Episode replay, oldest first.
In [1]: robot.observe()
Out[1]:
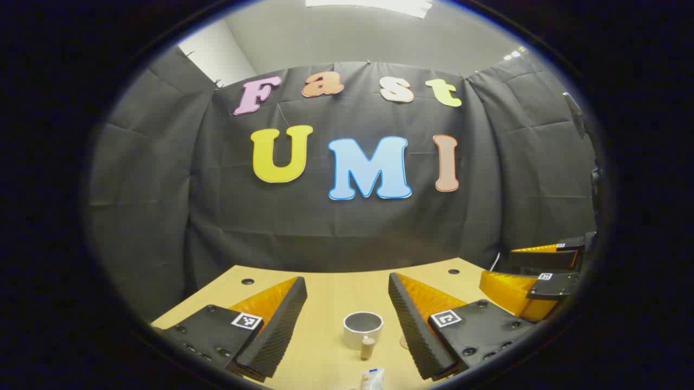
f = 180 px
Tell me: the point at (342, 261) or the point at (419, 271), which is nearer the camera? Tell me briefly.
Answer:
The point at (419, 271).
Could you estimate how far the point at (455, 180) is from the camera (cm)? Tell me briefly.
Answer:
Roughly 65.4 cm.
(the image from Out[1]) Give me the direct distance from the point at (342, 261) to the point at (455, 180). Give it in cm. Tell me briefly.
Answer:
roughly 62.2 cm
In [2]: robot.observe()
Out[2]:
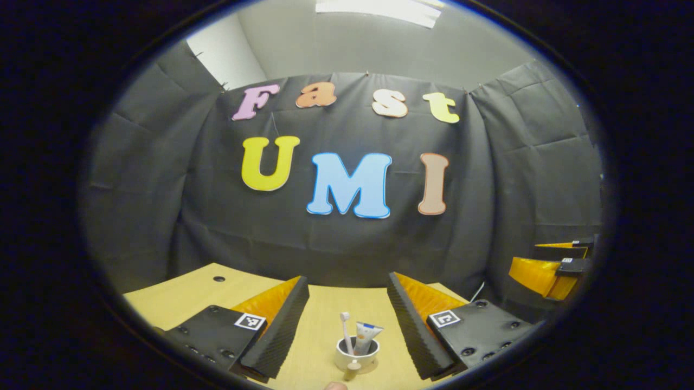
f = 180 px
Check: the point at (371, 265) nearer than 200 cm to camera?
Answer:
yep
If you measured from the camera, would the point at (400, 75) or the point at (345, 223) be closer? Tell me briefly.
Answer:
The nearer one is the point at (345, 223).
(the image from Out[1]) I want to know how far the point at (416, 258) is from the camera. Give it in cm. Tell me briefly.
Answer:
Depth: 65.2 cm.
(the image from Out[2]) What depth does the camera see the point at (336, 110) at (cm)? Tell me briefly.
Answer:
I'd say 81.8 cm.
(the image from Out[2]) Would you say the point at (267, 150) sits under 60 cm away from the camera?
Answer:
nope
